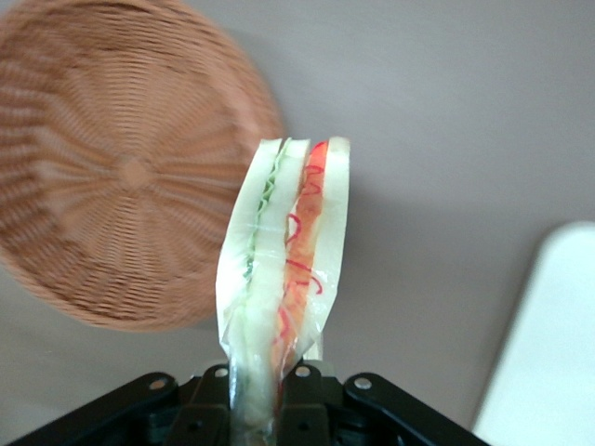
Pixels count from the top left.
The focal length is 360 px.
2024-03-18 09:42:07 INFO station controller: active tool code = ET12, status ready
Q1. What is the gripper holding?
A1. A wrapped sandwich.

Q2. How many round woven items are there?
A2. There is one round woven item.

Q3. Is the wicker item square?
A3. No, it's round.

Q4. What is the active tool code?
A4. The active tool code is ET12.

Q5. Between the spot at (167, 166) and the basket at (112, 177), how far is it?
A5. roughly 58 millimetres

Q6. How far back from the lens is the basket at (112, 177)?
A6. roughly 345 millimetres

